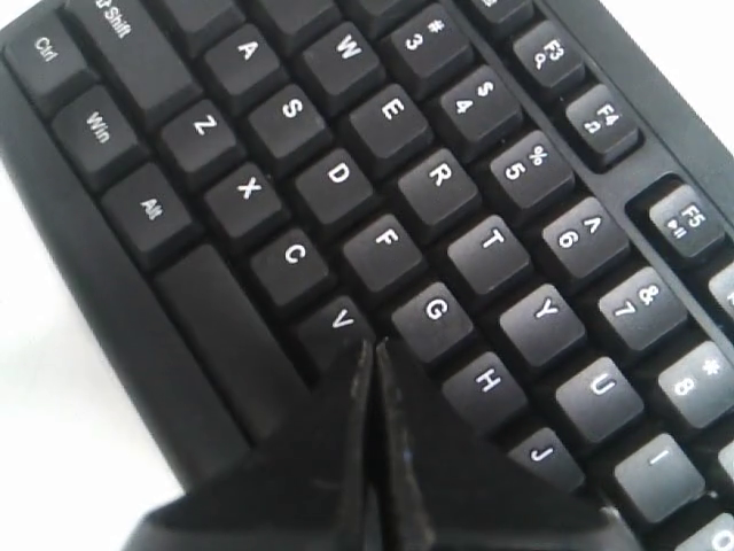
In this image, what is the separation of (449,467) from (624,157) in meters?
0.091

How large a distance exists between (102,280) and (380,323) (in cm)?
6.8

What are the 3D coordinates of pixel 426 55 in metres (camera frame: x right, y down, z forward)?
(0.014, -0.046, 0.132)

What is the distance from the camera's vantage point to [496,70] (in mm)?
132

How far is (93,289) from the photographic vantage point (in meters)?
0.137

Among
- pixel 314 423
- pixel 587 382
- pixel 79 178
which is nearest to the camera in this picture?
pixel 314 423

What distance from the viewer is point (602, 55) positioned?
0.131m

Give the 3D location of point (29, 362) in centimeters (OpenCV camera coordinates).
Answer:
(-8.7, 2.8, 14.7)

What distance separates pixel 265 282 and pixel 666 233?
3.47 inches

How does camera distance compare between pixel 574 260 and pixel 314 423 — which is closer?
pixel 314 423

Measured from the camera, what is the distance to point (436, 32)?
13.2 centimetres

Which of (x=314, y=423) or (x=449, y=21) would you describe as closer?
(x=314, y=423)

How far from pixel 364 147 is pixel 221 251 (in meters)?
0.041

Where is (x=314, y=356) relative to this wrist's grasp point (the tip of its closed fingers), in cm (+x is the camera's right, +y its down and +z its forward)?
(-1.3, -1.1, 0.6)

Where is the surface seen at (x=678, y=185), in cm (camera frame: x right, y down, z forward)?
(6.9, -1.5, 12.5)

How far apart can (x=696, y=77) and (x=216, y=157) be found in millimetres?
125

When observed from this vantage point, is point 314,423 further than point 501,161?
No

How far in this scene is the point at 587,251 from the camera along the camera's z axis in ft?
0.405

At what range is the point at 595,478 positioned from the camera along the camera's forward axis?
0.119m

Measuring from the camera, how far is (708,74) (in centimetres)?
15.0

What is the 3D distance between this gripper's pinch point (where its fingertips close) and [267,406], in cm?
2.4

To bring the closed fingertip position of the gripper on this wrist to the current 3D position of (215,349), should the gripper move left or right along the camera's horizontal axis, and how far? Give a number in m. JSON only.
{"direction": "left", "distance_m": 0.036}

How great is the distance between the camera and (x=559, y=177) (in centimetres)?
12.6

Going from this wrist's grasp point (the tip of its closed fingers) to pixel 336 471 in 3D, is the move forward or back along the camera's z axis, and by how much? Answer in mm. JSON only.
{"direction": "back", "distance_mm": 54}

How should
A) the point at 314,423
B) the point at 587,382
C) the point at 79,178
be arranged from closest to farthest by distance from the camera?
1. the point at 314,423
2. the point at 587,382
3. the point at 79,178

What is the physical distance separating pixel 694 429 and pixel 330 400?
8.0cm

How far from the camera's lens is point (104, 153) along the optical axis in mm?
136
